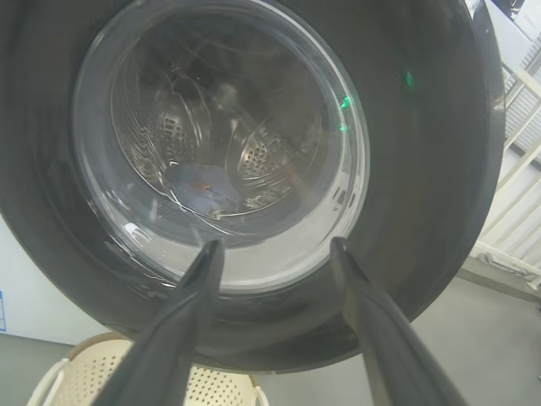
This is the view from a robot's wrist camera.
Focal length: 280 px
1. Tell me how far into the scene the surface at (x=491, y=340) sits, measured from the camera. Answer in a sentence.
The surface at (x=491, y=340) lies at roughly 109.9 centimeters from the camera.
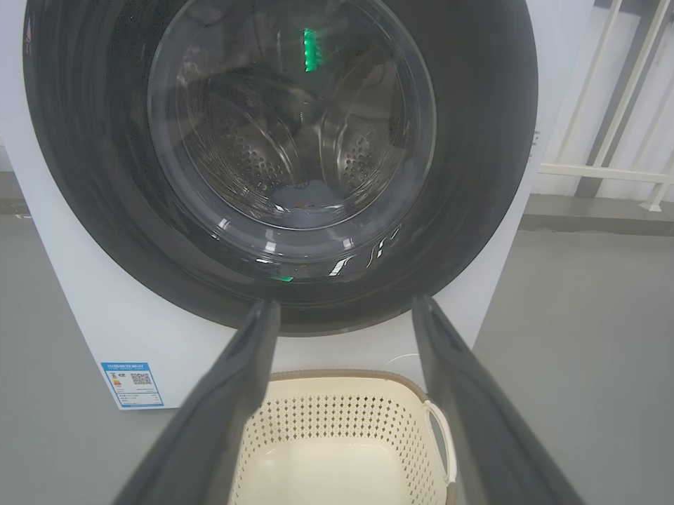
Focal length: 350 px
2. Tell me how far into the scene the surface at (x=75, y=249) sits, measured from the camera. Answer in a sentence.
The surface at (x=75, y=249) lies at roughly 38.7 centimeters from the camera.
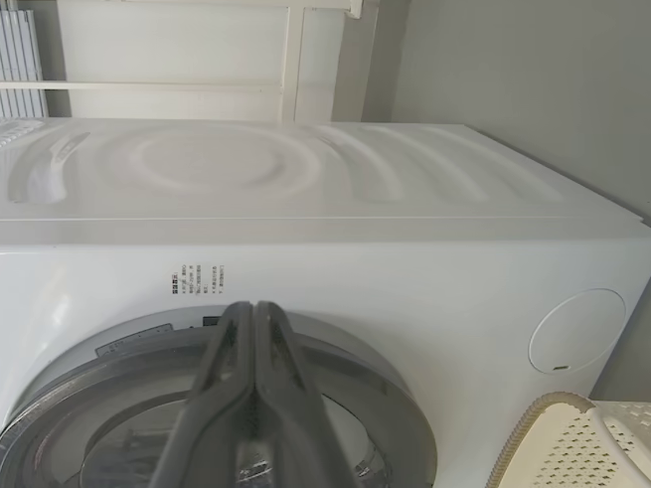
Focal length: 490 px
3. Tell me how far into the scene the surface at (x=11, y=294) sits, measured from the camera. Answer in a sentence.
The surface at (x=11, y=294) lies at roughly 35.4 centimeters from the camera.
